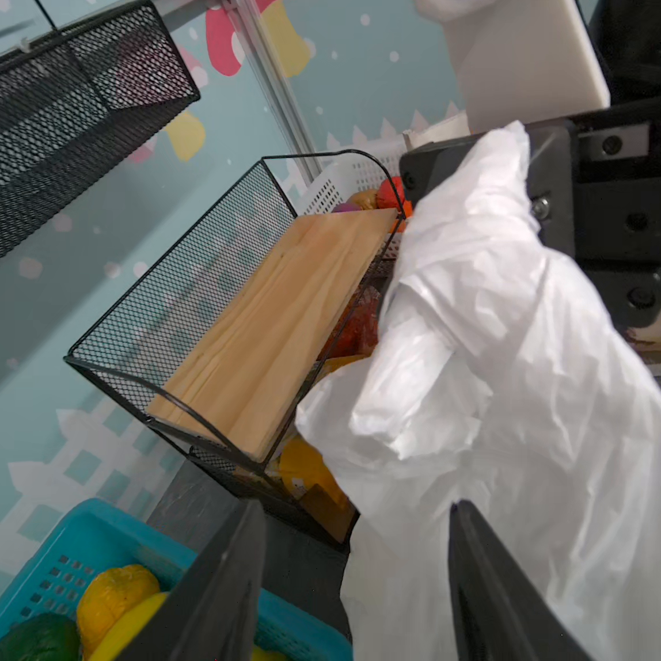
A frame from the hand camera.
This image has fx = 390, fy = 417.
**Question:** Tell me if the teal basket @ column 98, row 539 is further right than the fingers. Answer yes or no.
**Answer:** No

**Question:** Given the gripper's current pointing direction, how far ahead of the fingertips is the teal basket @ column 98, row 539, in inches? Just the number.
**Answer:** 8

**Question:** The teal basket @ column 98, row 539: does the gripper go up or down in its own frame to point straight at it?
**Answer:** down

